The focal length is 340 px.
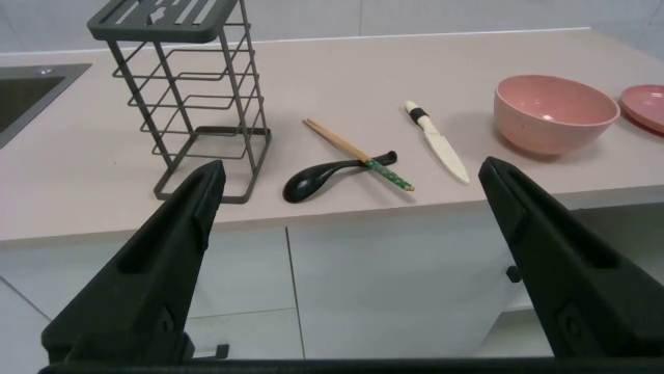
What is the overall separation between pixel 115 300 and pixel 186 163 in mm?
422

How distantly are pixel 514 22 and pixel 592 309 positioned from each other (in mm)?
1008

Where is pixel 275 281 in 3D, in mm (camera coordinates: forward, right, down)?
(494, -80, 131)

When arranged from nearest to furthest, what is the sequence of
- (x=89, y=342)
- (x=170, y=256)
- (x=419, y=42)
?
(x=89, y=342) → (x=170, y=256) → (x=419, y=42)

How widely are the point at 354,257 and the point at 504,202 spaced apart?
373 mm

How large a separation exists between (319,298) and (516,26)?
2.791ft

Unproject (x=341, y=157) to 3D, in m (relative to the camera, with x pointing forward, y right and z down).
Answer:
(0.470, 0.016, -0.046)

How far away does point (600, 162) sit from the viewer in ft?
1.52

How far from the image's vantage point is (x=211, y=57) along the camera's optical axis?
0.76 m

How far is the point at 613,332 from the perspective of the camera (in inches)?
2.71

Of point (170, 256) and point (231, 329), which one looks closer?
point (170, 256)

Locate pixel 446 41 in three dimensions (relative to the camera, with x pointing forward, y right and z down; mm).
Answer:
(830, 287, -368)

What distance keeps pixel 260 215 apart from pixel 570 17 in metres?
0.98

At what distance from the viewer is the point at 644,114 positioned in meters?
0.52

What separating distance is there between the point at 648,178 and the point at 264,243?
509mm

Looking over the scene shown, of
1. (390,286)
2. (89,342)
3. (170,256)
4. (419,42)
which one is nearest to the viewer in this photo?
(89,342)

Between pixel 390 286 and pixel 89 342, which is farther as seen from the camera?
pixel 390 286

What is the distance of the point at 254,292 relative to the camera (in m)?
0.51

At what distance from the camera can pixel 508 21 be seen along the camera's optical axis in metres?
0.86

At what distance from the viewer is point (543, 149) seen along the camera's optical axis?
0.44m

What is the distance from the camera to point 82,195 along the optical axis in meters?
0.42

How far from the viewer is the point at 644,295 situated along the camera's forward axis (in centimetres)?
7.2

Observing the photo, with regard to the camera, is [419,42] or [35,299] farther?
[419,42]
